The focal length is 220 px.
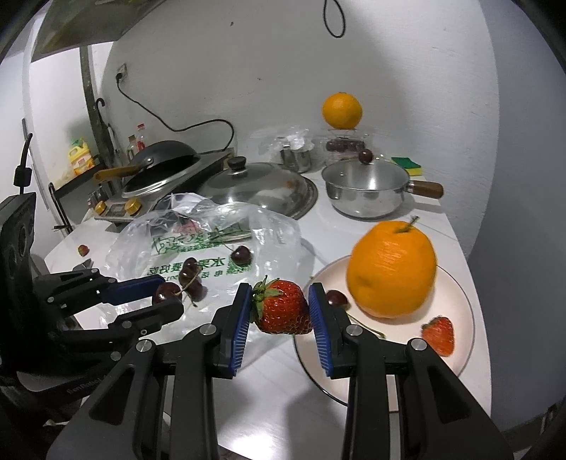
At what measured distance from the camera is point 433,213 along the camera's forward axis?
34.6cm

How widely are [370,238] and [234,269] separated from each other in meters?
0.20

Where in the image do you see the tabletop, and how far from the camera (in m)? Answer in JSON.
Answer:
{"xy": [425, 212], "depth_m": 0.352}

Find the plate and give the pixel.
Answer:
(463, 340)

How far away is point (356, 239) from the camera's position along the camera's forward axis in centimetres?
32.8

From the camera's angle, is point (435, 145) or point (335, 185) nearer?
point (335, 185)

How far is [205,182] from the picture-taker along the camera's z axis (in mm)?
480

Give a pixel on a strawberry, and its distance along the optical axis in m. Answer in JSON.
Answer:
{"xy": [281, 312], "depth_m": 0.106}

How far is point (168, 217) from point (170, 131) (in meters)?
0.63

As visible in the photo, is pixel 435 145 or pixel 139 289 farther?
pixel 435 145

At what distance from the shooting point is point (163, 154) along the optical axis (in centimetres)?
59.0

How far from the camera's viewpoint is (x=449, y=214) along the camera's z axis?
1.903ft

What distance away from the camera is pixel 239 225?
13.02 inches

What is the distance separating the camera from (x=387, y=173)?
0.37 m

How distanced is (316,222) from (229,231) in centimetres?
15.3

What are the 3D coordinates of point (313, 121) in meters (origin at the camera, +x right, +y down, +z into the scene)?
(0.104, -0.338, 0.596)

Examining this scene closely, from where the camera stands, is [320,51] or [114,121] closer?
[320,51]

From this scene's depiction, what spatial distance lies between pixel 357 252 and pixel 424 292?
0.07m

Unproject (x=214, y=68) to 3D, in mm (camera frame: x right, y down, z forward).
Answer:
(-226, -568, 575)

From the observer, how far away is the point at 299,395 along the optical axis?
15.7cm
